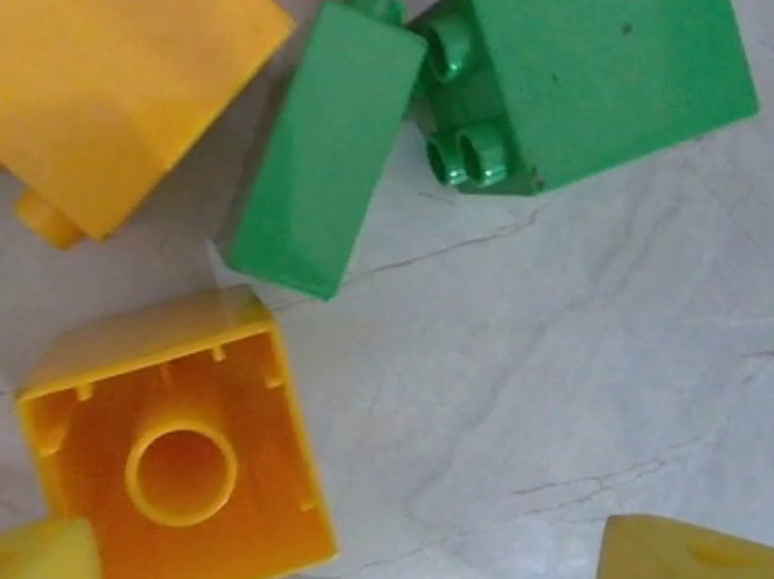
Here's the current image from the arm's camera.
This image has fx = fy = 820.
**Compared with panning right, does panning the camera left carry more or less chance of the unsorted legos blocking the middle of the view?**
More

**Which of the upturned yellow brick at (179, 468) or the unsorted legos survives longer if the picture is cropped upward from its bottom?**
The unsorted legos

**Suppose a robot must pull the unsorted legos, not push it, so it lines up with the image centre. Which side of the unsorted legos should the gripper hold, right or left?**
Right

**If the upturned yellow brick at (179, 468) were dragged vertically to the bottom of the photo, would the bottom-right quarter contain it?**
No

**If the gripper ignored the item closer to the image's top edge, which of the upturned yellow brick at (179, 468) or the unsorted legos would it pick?**
The upturned yellow brick

**Suppose a robot drags the upturned yellow brick at (179, 468) a little to the right. Relative to the image, is that toward the centre or away from the centre?**
Toward the centre

